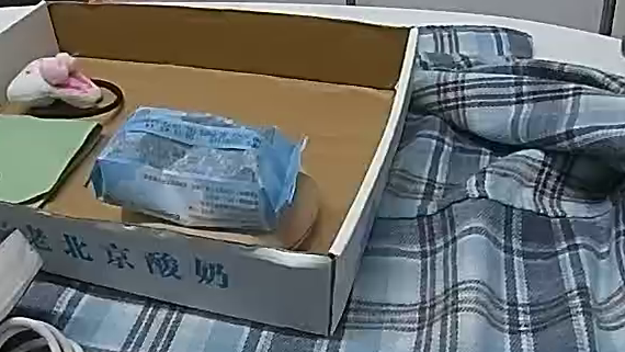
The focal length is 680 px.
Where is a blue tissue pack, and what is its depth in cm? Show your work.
Pixel: (186, 168)
Edge pixels: (103, 150), (294, 190)
Size in the image = sqrt((294 - 103)^2 + (190 - 150)^2) = 195 px
Physical size ≈ 7.5 cm
Distance = focal length * physical size / size in the image = 680 * 7.5 / 195 = 26.2 cm
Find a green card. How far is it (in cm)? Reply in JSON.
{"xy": [15, 158], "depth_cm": 31.7}
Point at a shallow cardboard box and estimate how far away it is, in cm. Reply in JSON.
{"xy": [320, 78], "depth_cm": 38.1}
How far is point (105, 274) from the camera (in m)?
0.250
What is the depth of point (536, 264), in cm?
26.7
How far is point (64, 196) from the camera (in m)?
0.304
